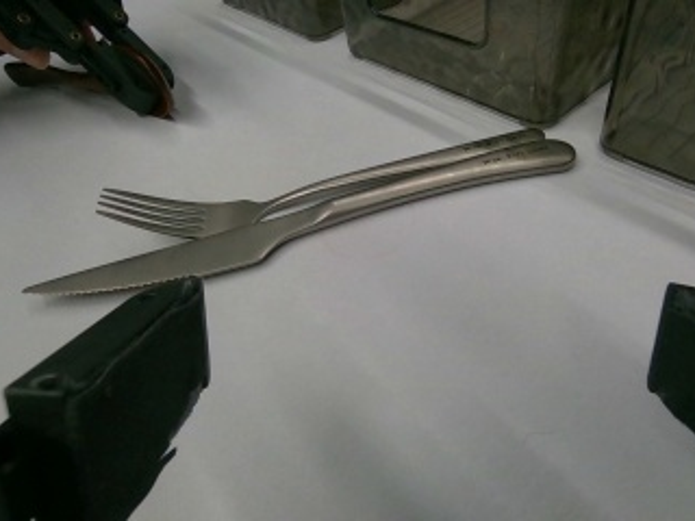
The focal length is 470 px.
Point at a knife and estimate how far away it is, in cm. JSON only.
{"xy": [237, 248], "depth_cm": 18.9}
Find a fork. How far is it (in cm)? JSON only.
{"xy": [190, 220], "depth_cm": 20.5}
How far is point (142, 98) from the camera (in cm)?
26.8
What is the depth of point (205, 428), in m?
0.143
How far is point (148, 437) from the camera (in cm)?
6.7
